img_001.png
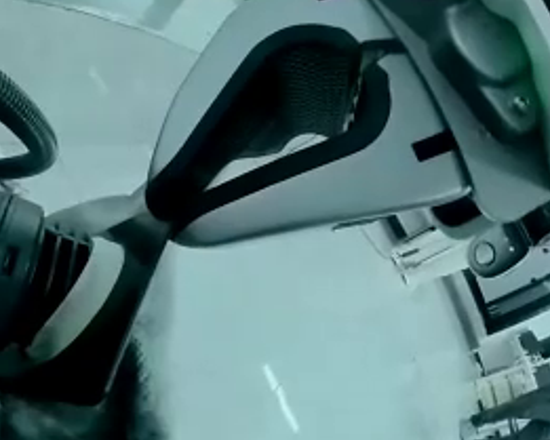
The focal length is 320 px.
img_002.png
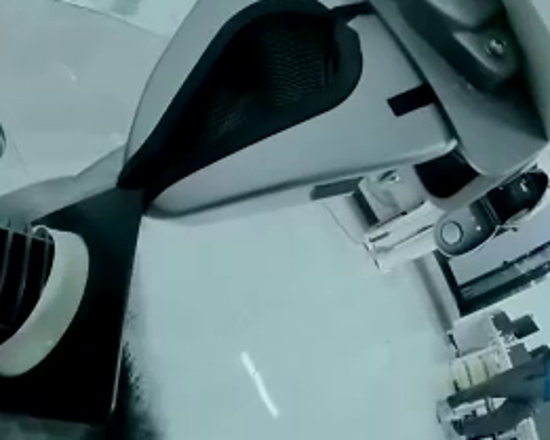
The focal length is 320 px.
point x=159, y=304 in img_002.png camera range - 60.7 cm.
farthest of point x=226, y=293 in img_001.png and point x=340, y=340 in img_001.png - Point x=340, y=340 in img_001.png.
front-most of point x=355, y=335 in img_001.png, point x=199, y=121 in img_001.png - Point x=199, y=121 in img_001.png.
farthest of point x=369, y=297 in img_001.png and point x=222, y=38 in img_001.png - Point x=369, y=297 in img_001.png.
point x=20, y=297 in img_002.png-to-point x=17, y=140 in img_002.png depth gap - 44.4 cm.
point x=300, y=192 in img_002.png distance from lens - 10.7 cm.
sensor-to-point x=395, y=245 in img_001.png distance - 264.6 cm.
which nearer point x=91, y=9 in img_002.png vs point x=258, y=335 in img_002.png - Point x=91, y=9 in img_002.png.
